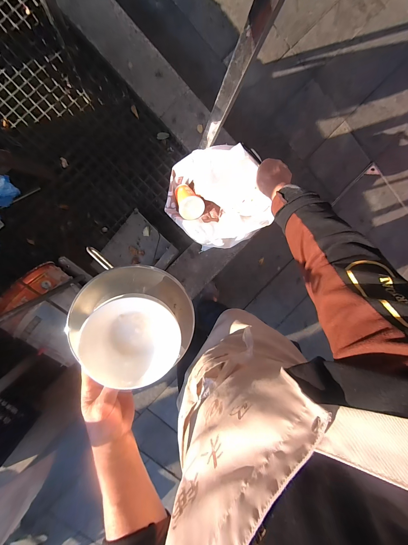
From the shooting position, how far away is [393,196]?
139.0cm

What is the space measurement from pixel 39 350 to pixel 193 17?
1744 mm

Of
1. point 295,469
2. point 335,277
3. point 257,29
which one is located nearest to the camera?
point 295,469

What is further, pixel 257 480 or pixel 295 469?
pixel 257 480

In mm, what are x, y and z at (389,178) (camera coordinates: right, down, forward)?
(1199, -608, 1431)

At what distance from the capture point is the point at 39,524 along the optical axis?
131.0 cm

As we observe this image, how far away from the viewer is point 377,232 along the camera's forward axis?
145.4 cm

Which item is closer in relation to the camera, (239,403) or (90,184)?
(239,403)

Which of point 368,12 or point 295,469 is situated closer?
point 295,469

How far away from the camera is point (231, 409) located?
1.023 ft

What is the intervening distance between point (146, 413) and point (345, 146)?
1982 mm

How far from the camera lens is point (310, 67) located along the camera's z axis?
1.177 m

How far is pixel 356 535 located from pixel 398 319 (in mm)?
165

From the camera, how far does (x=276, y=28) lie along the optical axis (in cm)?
116.1

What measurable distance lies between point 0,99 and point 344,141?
5.701 feet

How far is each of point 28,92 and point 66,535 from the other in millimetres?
2451

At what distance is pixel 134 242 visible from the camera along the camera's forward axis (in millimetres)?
1059

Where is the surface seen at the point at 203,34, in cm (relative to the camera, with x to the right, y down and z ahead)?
(-0.2, -124.0, 115.4)

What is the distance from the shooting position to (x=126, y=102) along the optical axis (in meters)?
1.007

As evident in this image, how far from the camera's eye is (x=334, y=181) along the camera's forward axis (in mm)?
1370

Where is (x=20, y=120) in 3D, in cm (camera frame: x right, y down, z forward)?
(-78.9, -65.3, 95.2)

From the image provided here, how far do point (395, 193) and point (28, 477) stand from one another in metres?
2.366

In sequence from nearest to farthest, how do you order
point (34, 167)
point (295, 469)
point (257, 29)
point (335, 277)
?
1. point (295, 469)
2. point (335, 277)
3. point (257, 29)
4. point (34, 167)
